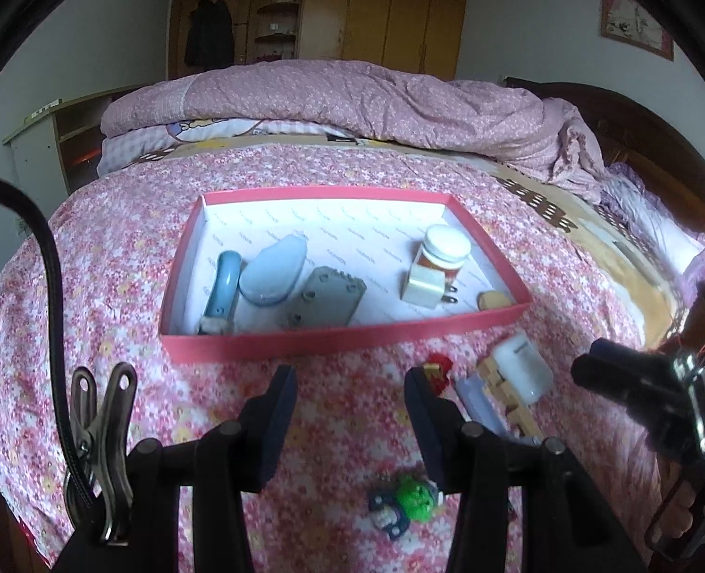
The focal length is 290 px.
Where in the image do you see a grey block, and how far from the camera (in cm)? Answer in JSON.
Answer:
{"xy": [325, 300], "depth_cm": 21.2}

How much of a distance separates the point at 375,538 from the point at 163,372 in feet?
0.532

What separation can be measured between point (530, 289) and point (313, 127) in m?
0.648

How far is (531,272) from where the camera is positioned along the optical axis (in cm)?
29.6

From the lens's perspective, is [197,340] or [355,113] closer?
[197,340]

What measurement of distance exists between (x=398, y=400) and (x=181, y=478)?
0.138 metres

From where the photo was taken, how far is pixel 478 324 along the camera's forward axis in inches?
8.18

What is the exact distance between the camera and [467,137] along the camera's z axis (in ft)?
2.065

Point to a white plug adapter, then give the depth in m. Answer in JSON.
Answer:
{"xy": [424, 283], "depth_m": 0.211}

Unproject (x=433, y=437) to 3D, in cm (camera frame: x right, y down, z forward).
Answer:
(2.5, 4.5, 7.6)

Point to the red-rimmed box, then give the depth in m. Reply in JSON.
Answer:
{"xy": [342, 342], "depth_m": 0.176}

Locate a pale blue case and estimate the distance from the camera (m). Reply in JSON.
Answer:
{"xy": [273, 272], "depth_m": 0.211}

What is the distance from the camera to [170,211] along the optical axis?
0.909ft

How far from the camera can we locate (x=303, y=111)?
62.6 cm

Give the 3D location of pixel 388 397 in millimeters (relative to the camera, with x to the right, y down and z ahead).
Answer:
(23, 69, 171)

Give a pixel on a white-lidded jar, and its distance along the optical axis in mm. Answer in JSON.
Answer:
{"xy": [443, 250], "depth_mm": 218}

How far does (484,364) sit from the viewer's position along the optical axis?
18.8cm

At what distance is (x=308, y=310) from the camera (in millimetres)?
204

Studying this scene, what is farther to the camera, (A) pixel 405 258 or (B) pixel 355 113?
(B) pixel 355 113

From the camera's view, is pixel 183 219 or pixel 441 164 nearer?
pixel 183 219

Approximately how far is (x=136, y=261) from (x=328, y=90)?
0.656m

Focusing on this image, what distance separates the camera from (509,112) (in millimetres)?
601
